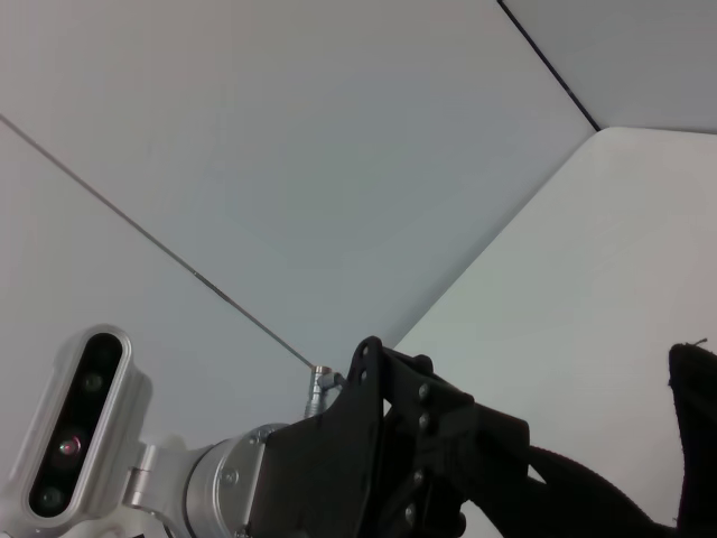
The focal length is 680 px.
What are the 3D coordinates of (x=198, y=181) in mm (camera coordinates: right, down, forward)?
(-157, -84, 639)

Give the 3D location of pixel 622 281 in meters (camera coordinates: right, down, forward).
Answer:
(0.211, 0.009, 0.563)

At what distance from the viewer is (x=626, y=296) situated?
548mm

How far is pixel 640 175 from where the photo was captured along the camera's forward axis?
645 mm

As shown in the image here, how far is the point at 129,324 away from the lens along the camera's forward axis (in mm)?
654

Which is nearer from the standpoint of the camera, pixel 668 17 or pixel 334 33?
pixel 668 17

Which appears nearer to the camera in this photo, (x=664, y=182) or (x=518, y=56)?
(x=664, y=182)

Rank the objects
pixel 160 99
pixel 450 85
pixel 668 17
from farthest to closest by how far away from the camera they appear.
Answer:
pixel 450 85
pixel 160 99
pixel 668 17

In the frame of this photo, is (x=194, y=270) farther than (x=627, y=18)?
Yes

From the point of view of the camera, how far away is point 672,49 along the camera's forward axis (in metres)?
0.564

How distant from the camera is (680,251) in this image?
54.0 cm

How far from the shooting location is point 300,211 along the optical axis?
0.681 meters

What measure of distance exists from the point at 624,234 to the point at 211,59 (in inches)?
15.72

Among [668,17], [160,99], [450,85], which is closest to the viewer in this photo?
[668,17]

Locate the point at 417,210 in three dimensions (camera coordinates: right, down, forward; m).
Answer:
(0.055, -0.065, 0.723)

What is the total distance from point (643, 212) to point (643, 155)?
8.8 centimetres

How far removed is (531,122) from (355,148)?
201 millimetres

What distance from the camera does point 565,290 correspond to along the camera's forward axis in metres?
0.606

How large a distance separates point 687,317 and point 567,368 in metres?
0.097

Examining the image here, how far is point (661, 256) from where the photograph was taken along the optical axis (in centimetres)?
55.2

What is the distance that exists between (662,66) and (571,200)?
155 millimetres

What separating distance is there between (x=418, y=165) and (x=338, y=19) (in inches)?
6.45

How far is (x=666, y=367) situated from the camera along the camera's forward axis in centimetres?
47.4
